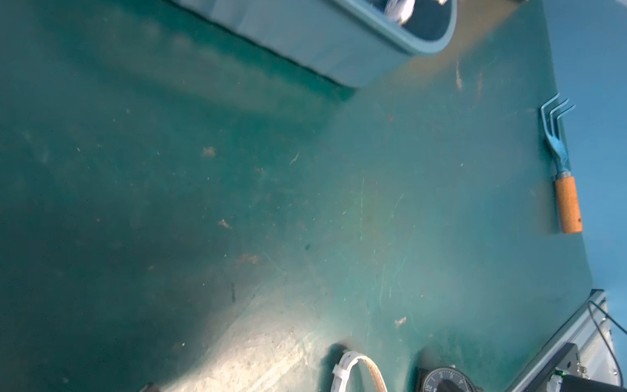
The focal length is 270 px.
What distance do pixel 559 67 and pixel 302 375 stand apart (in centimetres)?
65.1

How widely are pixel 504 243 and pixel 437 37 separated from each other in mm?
253

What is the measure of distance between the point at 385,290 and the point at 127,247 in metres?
0.177

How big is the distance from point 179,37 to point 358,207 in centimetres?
15.0

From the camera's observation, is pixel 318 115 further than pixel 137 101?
Yes

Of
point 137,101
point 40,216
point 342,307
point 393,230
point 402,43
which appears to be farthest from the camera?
point 393,230

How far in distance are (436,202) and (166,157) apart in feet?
0.767

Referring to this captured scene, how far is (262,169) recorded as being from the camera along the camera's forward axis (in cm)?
17.0

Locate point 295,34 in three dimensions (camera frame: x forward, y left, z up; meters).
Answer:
(0.163, 0.011, 0.084)

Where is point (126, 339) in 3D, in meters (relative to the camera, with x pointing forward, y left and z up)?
(0.116, 0.086, -0.062)

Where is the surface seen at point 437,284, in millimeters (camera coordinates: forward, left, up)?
(251, -113, -77)

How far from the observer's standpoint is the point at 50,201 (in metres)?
0.110

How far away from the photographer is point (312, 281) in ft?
0.580

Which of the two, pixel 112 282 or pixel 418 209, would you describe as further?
pixel 418 209

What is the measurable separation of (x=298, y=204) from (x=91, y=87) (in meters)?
0.120

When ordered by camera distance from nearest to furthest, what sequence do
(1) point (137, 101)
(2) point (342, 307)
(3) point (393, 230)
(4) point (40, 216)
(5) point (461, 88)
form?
1. (4) point (40, 216)
2. (1) point (137, 101)
3. (2) point (342, 307)
4. (3) point (393, 230)
5. (5) point (461, 88)

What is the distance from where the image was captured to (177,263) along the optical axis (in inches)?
5.26

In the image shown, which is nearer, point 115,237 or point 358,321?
point 115,237

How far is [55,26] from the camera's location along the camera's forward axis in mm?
123

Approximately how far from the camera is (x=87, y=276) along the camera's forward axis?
11.2 cm

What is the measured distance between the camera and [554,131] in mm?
479

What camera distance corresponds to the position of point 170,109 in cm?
14.5

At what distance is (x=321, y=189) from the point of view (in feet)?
0.633
